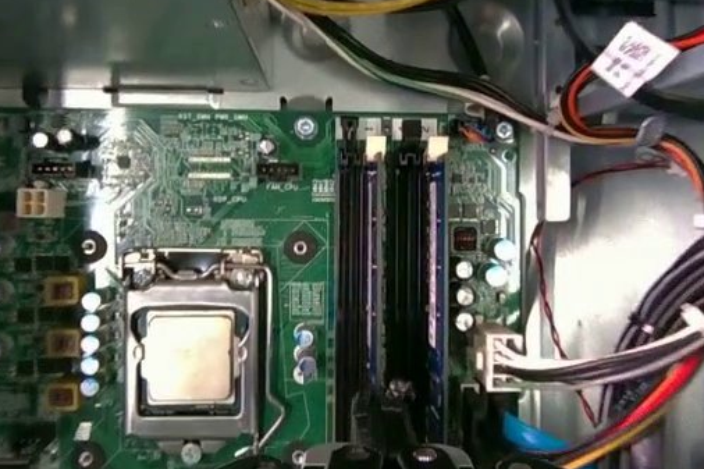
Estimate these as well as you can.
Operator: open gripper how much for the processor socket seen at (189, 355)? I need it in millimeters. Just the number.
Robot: 47
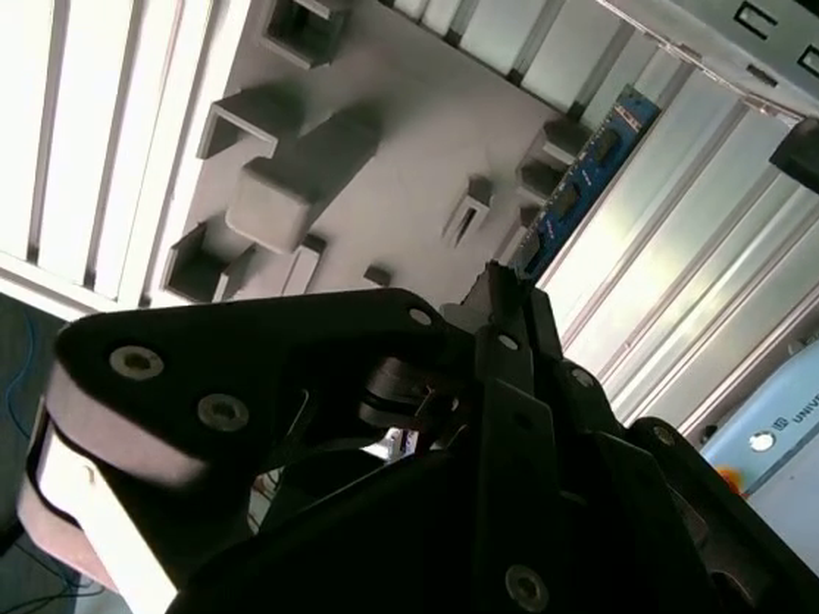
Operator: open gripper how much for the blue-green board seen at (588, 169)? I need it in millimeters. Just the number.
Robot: 11
